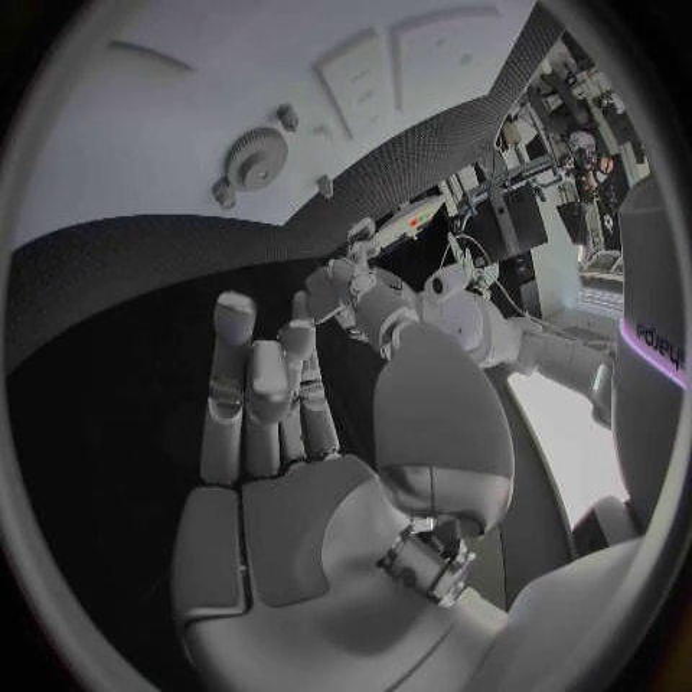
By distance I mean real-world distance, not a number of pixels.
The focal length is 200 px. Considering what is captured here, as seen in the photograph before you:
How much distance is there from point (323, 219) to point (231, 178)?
0.949 ft

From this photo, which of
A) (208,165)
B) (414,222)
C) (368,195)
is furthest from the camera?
(414,222)

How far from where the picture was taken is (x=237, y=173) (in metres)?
0.132

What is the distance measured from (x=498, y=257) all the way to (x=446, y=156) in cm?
84.2

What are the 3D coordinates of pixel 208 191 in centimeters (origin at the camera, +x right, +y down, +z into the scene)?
(-12.7, -11.9, 13.8)

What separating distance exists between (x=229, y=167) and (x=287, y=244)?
0.287 m

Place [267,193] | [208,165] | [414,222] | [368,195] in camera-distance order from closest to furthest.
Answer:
[208,165], [267,193], [368,195], [414,222]

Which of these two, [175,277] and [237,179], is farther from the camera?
[175,277]

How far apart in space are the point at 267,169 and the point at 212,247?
0.151m

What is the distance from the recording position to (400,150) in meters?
0.259

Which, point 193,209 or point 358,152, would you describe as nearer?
point 193,209

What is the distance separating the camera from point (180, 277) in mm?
231

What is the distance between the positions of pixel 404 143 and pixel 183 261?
0.363m

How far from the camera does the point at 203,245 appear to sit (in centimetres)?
21.4

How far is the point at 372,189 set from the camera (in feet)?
1.215

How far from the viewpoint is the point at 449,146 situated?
0.289 meters

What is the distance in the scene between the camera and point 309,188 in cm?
24.5

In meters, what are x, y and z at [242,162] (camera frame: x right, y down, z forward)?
(-0.084, -0.126, 0.125)

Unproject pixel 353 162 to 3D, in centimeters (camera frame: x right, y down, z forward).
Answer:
(1.9, -21.4, 23.5)

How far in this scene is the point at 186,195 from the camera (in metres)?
0.123

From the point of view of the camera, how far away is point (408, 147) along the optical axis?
256 millimetres

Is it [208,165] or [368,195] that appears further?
[368,195]

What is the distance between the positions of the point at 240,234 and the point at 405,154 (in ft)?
1.011
